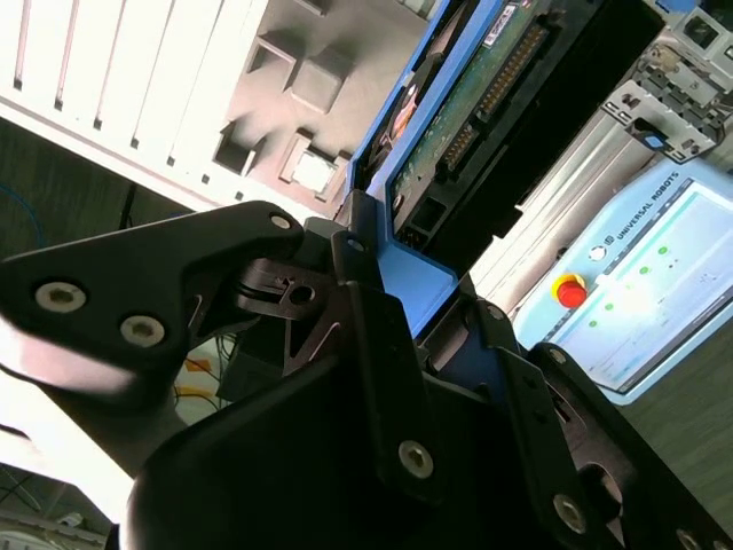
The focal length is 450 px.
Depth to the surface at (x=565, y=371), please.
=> roughly 115 mm
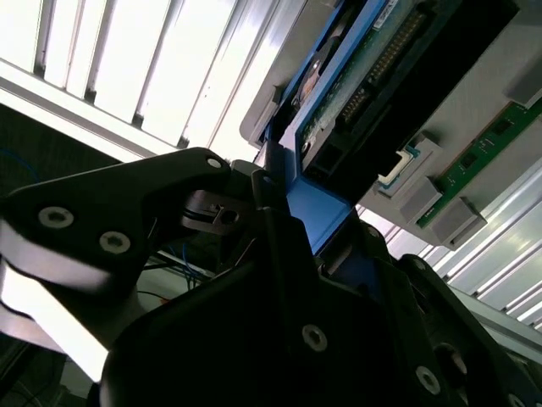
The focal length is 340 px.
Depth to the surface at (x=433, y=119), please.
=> roughly 238 mm
